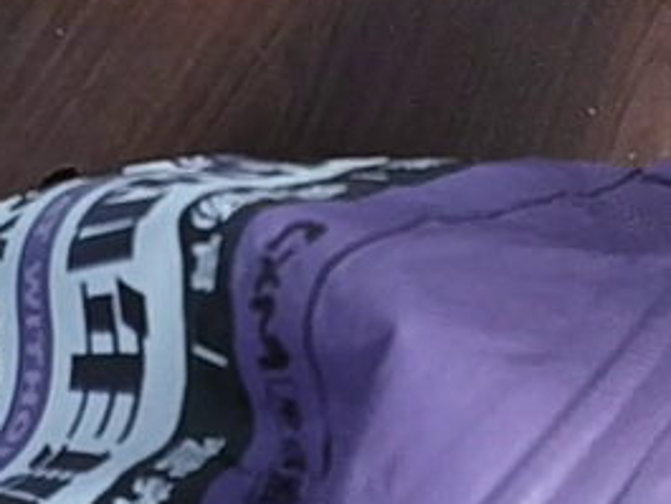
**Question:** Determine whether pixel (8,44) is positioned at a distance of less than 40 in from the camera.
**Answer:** Yes.

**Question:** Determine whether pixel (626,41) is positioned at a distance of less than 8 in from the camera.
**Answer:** No.

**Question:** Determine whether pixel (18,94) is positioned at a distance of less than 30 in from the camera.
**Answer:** Yes.

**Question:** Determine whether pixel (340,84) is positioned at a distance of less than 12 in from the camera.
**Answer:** No.

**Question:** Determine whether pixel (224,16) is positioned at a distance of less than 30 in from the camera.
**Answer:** Yes.

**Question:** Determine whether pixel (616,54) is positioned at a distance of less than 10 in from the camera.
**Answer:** No.

